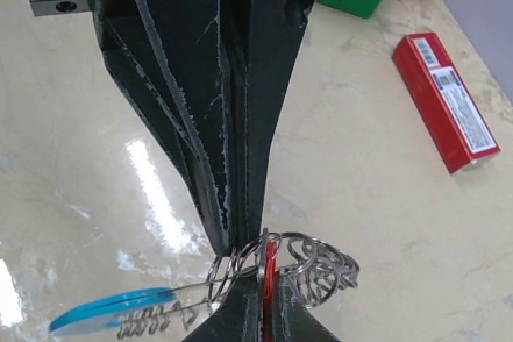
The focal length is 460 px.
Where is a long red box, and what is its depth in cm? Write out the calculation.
Position in the image: (455, 123)
Endpoints: (419, 111), (465, 88)
Span in the image = sqrt((465 - 419)^2 + (111 - 88)^2) = 51 px
Actual span: about 6.2 cm
Depth = focal length * actual span / span in the image = 460 * 6.2 / 51 = 55.9 cm
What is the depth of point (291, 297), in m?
0.118
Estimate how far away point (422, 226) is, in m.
0.545
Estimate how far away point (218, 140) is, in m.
0.122
